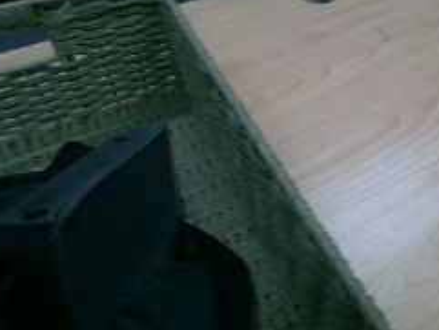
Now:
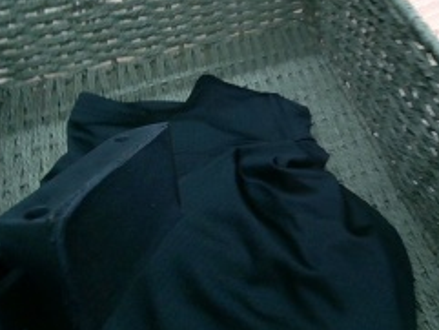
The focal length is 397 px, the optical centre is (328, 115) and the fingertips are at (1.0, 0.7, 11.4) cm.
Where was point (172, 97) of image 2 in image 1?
[42, 168]
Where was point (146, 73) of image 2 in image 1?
[20, 150]
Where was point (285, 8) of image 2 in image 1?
[156, 76]
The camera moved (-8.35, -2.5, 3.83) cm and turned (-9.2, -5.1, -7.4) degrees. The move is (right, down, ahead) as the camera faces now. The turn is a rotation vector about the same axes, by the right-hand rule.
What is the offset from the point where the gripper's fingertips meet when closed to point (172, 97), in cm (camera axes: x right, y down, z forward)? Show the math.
Match in image 1: (42, 168)
Lens distortion: small
With the camera's turn undone = (42, 168) rotated by (9.2, 5.1, 7.4) degrees = (93, 70)
Disparity in x = 93 − 172 = -79 px
Pixels from centre = 93 − 328 = -235 px
Depth = (focal length × move right − pixels from centre × move ahead) ÷ disparity = (397 × (-8.35) − (-235) × 3.83) ÷ (-79) = (-3314.95 − (-900.05)) ÷ (-79) = -2414.9 ÷ (-79) = 30.6 cm
Right of the camera = (x − centre x) × depth ÷ focal length = (172 − 328) × 30.6 ÷ 397 = -12.0 cm
Down from the camera = (y − centre y) × depth ÷ focal length = (97 − 115) × 30.6 ÷ 397 = -1.4 cm
Offset = (right, down, depth) − fingertips = (-12.0, -1.4, 30.6) − (1.0, 0.7, 11.4) = (-13.0, -2.1, 19.2) cm
Between the fingers? no
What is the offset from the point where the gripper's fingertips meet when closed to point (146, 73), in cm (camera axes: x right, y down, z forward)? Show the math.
Match in image 1: (20, 150)
Lens distortion: small
With the camera's turn undone = (20, 150) rotated by (9.2, 5.1, 7.4) degrees = (73, 50)
Disparity in x = 73 − 146 = -73 px
Pixels from centre = 73 − 328 = -255 px
Depth = (focal length × move right − pixels from centre × move ahead) ÷ disparity = (397 × (-8.35) − (-255) × 3.83) ÷ (-73) = (-3314.95 − (-976.65)) ÷ (-73) = -2338.3 ÷ (-73) = 32.0 cm
Right of the camera = (x − centre x) × depth ÷ focal length = (146 − 328) × 32.0 ÷ 397 = -14.7 cm
Down from the camera = (y − centre y) × depth ÷ focal length = (73 − 115) × 32.0 ÷ 397 = -3.4 cm
Offset = (right, down, depth) − fingertips = (-14.7, -3.4, 32.0) − (1.0, 0.7, 11.4) = (-15.7, -4.1, 20.6) cm
Between the fingers? no
